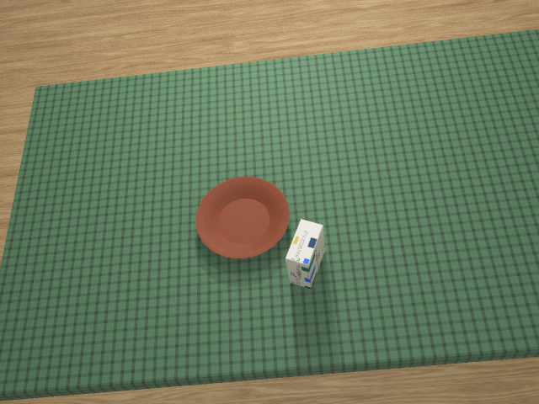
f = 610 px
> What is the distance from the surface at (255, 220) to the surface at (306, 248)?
5.8 inches
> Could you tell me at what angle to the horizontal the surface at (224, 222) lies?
0°
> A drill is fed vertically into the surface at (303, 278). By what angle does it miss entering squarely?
90°
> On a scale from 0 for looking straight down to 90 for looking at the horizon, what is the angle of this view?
32°
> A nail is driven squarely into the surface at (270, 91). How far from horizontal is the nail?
90°
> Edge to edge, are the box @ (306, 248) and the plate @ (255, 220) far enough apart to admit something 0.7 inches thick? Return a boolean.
true
